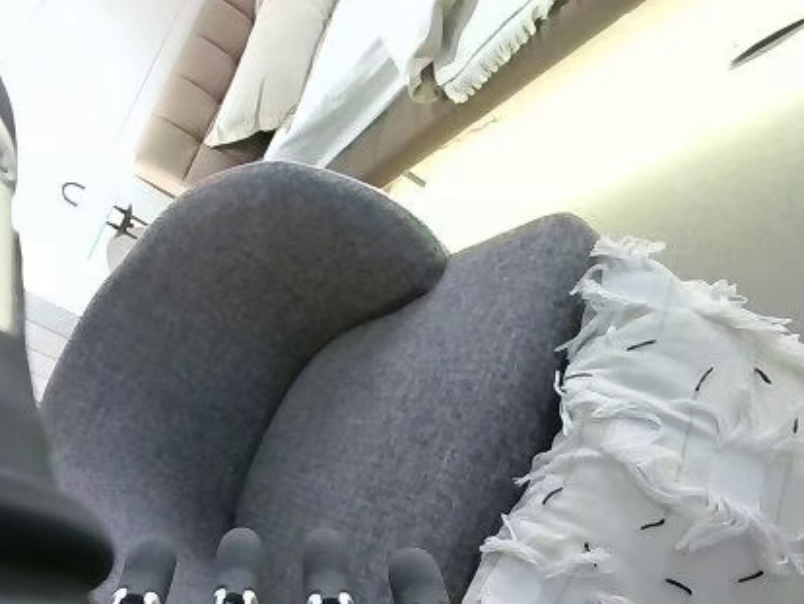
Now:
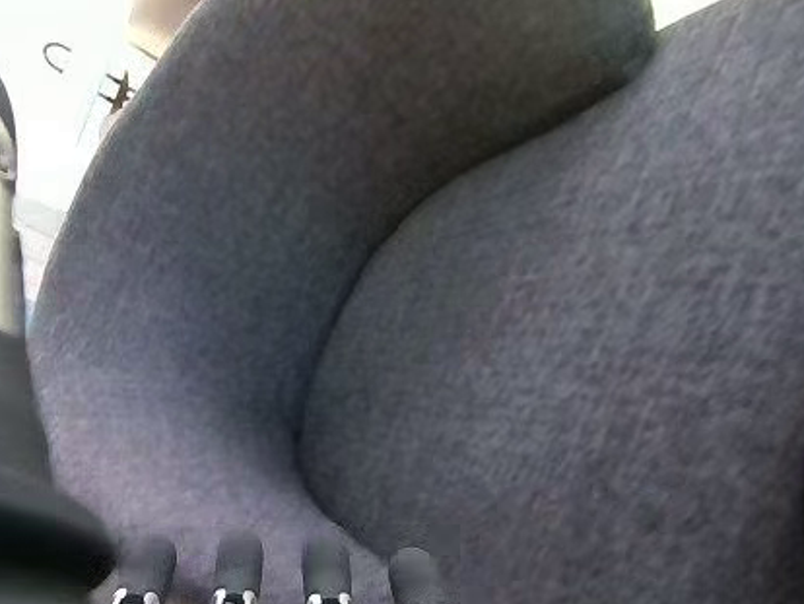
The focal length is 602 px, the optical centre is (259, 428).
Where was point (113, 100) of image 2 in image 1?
[118, 226]
